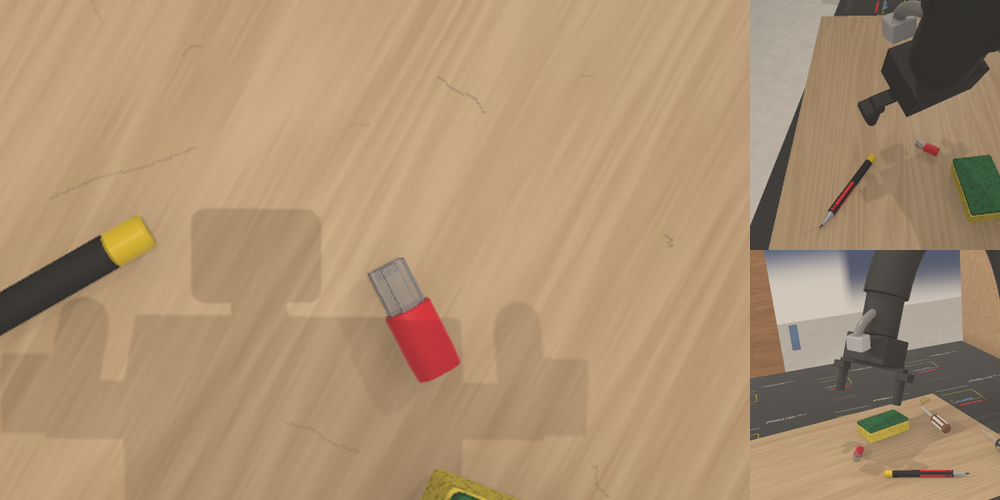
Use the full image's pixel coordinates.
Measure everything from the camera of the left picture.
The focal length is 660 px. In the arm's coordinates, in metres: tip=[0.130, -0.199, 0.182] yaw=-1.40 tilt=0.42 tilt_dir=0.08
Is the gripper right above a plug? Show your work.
Plug: pixel (413, 321)
Spot straight below the gripper: (295, 318)
Error right in the picture ≈ 0.036 m
Error up in the picture ≈ 0.000 m
Picture right, in the arm's axes = (cos(yaw), sin(yaw)) = (cos(-1.40), sin(-1.40)) = (0.170, -0.985)
Picture up, in the arm's axes = (-sin(yaw), cos(yaw)) = (0.985, 0.170)
Move = error right × picture right + error up × picture up = 0.036 × (0.170, -0.985) + 0.000 × (0.985, 0.170) = (0.006, -0.035) m
Goal = tip + move = (0.130, -0.199) + (0.006, -0.035) = (0.136, -0.234) m
Length of the move = √(0.006² + (-0.035)²) = 0.036 m
Lined up (within 0.02 m)? 0.036 ≥ 0.02, so no
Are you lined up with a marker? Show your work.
Marker: pixel (31, 295)
Spot straight below the gripper: (295, 318)
Error right in the picture ≈ -0.079 m
Error up in the picture ≈ 0.007 m
Picture right, in the arm's axes = (cos(yaw), sin(yaw)) = (cos(-1.40), sin(-1.40)) = (0.170, -0.985)
Picture up, in the arm's axes = (-sin(yaw), cos(yaw)) = (0.985, 0.170)
Move = error right × picture right + error up × picture up = -0.079 × (0.170, -0.985) + 0.007 × (0.985, 0.170) = (-0.007, 0.079) m
Goal = tip + move = (0.130, -0.199) + (-0.007, 0.079) = (0.123, -0.120) m
Length of the move = √((-0.007)² + 0.079²) = 0.079 m
Lined up (within 0.02 m)? 0.079 ≥ 0.02, so no
